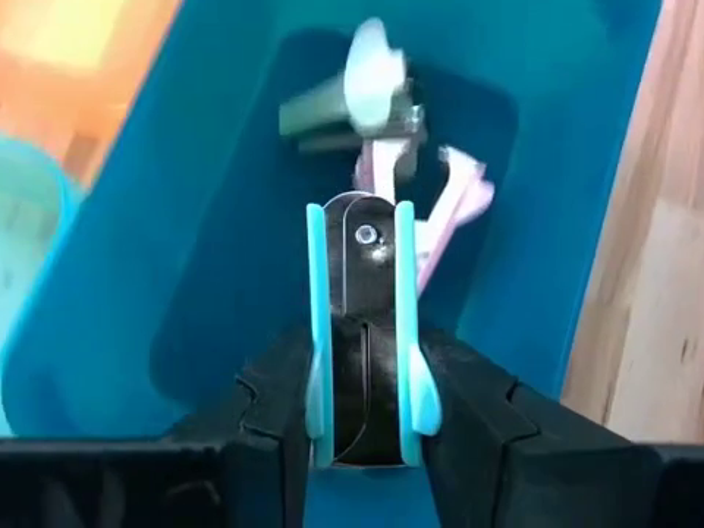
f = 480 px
### What distance separates point (330, 115) from the camera (centimetres)?
16.6 centimeters

### Could you check which is nearer to the camera, point (679, 314) or the teal staple remover seen at (361, 330)?
the teal staple remover seen at (361, 330)

### Tell me the distance from the camera to point (333, 357). In centimetres, please.
9.8 centimeters

### From the camera's viewpoint, is point (165, 424) closer in than point (471, 261)? (yes/no)
yes

### Report the depth value at point (24, 134). In centimetres, please.
18.4 centimeters

### camera to point (602, 392) distance pls
In centimetres, please.
18.5 centimeters

